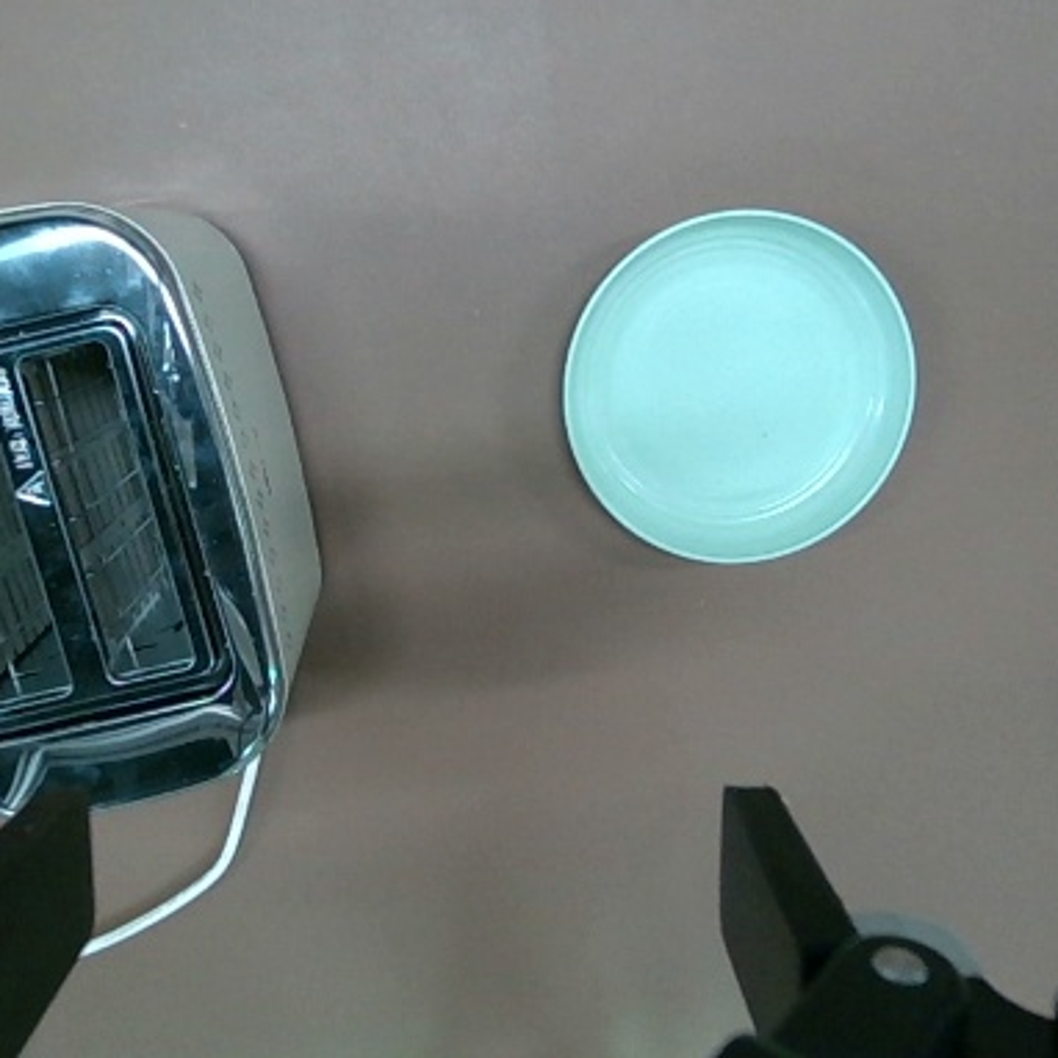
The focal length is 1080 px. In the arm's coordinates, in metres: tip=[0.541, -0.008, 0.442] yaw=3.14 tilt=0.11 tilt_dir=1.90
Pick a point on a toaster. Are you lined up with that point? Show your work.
Toaster: at (45, 386)
Where the gripper would land: (430, 365)
Gap right in the picture ≈ -0.153 m
Gap up in the picture ≈ 0.021 m
Picture right, in the arm's axes = (cos(yaw), sin(yaw)) = (cos(3.14), sin(3.14)) = (-1.000, 0.002)
Picture up, in the arm's axes = (-sin(yaw), cos(yaw)) = (-0.002, -1.000)
Move = gap right × picture right + gap up × picture up = -0.153 × (-1.000, 0.002) + 0.021 × (-0.002, -1.000) = (0.153, -0.021) m
New position = tip + move = (0.541, -0.008) + (0.153, -0.021) = (0.694, -0.029) m
Distance to move = √(0.153² + (-0.021)²) = 0.154 m
Lined up (within 0.02 m)? 0.154 ≥ 0.02, so no
